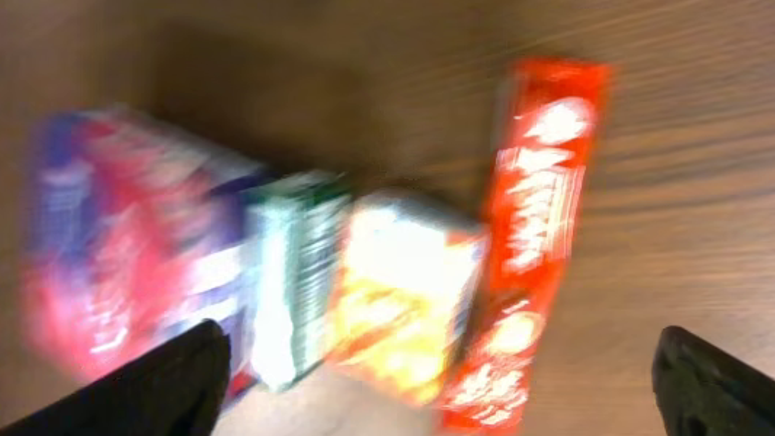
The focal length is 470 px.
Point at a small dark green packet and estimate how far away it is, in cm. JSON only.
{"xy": [300, 207], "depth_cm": 19.9}
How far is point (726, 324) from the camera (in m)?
0.17
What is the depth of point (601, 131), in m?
0.17
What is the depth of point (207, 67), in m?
0.25
